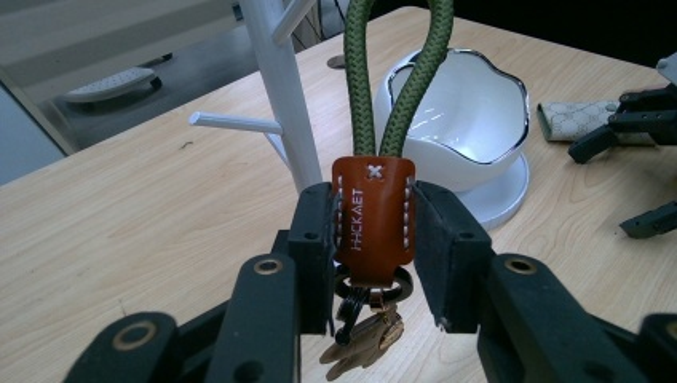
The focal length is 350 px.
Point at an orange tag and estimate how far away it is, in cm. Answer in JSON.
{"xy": [372, 179], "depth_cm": 9.3}
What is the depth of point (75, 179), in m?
0.412
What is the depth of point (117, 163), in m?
0.425
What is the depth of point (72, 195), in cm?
39.1
